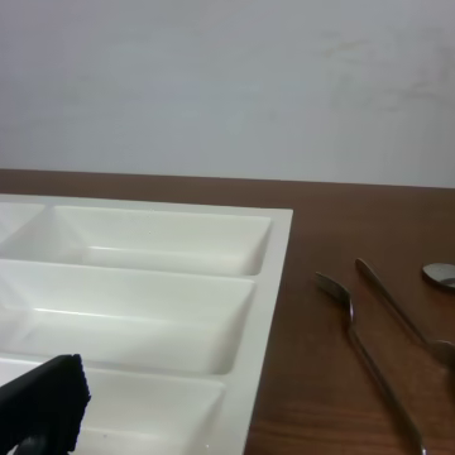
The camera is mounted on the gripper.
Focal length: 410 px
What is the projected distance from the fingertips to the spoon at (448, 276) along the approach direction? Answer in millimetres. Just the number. 279
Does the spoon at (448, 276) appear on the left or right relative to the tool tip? right
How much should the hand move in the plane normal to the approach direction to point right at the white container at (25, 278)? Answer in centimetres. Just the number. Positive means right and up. (-22.3, -12.0)
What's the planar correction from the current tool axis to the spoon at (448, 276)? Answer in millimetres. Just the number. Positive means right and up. (168, -143)
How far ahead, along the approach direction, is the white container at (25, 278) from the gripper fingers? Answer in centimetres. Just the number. 23.4
